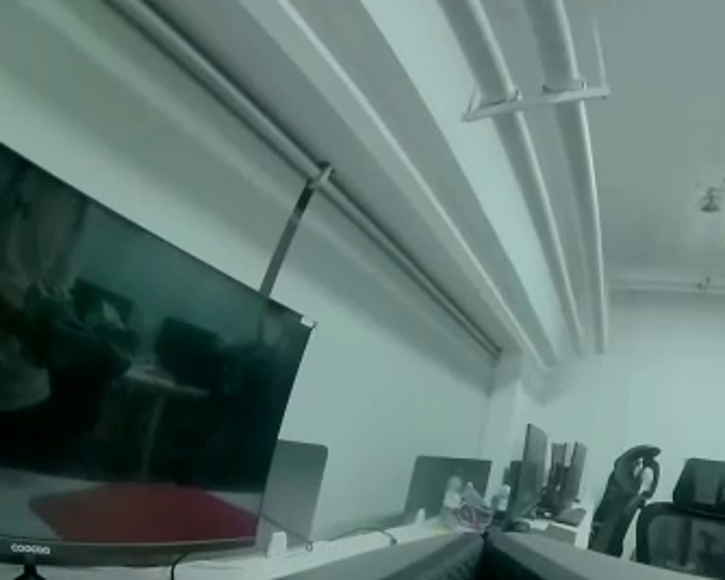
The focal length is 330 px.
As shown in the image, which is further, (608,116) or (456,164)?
(608,116)

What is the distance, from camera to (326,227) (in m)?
1.21

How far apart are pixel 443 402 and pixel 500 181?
4.033ft

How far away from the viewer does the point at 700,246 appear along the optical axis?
222.6 centimetres

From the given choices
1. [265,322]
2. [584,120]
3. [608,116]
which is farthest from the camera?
[608,116]

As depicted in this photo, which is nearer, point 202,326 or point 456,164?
point 202,326

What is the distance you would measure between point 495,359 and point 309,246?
6.011ft

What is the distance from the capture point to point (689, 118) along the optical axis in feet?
5.05

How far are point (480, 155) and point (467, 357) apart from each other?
3.992ft

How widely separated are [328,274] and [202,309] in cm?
77.2

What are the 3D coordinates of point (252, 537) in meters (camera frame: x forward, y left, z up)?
(0.443, 0.199, -0.364)

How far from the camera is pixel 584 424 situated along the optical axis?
2.47 metres

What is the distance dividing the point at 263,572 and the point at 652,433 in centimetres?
327.1

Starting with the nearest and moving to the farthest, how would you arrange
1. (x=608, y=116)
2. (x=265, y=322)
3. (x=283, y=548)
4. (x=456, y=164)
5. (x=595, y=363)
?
(x=265, y=322), (x=283, y=548), (x=456, y=164), (x=608, y=116), (x=595, y=363)

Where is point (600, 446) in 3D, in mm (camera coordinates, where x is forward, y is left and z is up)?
(2274, -2155, -1416)

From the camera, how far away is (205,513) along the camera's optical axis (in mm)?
401

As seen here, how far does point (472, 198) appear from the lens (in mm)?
1370

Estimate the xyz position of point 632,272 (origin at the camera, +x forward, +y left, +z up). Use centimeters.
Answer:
(272.0, -273.0, 33.5)

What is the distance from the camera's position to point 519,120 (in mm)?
992

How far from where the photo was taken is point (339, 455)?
1142mm

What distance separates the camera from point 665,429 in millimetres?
1956

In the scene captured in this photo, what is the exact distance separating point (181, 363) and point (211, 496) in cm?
18.5
